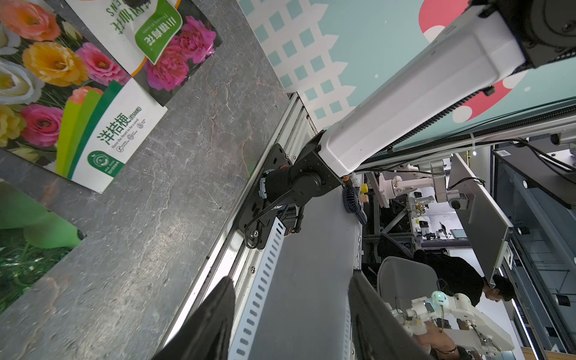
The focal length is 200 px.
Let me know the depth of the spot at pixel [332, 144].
Roughly 28 centimetres.

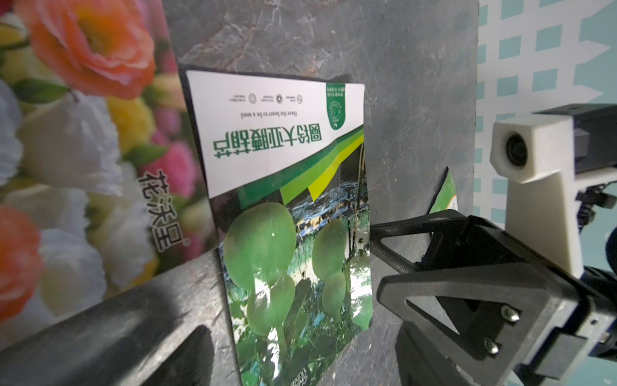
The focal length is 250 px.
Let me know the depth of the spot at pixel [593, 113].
Roughly 13 centimetres.

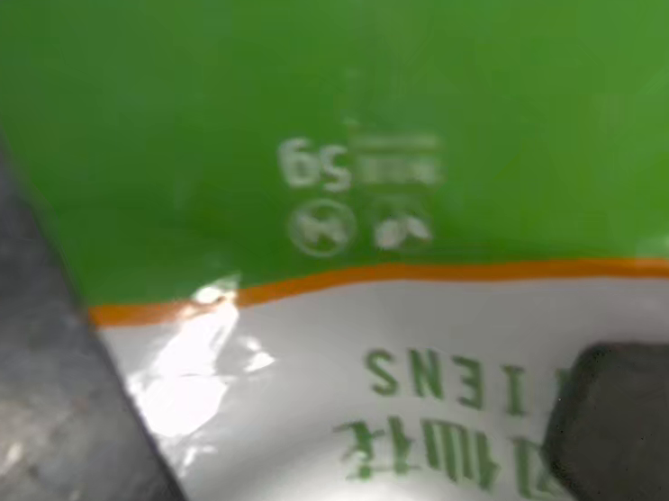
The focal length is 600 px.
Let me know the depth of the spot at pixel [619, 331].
Roughly 7 centimetres.

